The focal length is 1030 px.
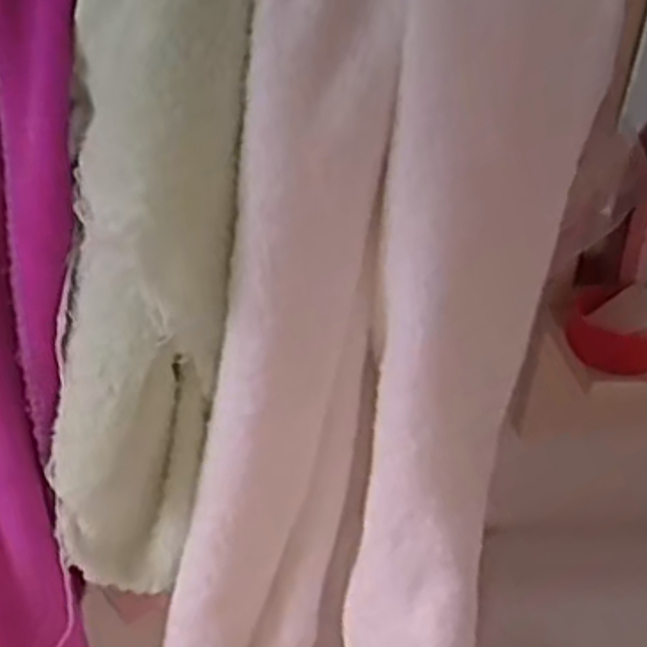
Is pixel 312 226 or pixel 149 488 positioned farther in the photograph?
pixel 149 488

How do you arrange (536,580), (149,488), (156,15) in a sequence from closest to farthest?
(156,15)
(149,488)
(536,580)

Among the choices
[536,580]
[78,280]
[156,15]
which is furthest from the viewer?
[536,580]

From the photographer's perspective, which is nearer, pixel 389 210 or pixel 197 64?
pixel 197 64

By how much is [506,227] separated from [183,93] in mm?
140

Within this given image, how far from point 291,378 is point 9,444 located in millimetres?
121

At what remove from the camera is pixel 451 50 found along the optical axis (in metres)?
0.376

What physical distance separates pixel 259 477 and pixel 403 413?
6.7 centimetres

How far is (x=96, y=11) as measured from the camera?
0.360 metres

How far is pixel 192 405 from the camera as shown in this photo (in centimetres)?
43.1

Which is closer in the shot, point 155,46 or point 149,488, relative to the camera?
point 155,46

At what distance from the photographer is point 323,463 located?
0.454 meters

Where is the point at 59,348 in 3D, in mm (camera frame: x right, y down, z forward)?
(-104, 10, 404)

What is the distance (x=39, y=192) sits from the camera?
0.383 m

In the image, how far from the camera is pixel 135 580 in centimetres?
47.7

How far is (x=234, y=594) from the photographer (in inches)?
18.18

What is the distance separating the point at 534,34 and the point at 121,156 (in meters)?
0.158

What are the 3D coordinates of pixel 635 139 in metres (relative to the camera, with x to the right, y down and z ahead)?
(0.199, -0.117, 0.662)

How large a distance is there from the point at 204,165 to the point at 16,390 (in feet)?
0.403

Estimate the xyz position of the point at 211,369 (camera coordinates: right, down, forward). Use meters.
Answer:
(-0.046, 0.019, 0.420)

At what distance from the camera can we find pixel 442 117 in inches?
15.07

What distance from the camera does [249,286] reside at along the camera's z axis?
1.275ft

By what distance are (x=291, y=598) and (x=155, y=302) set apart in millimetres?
179
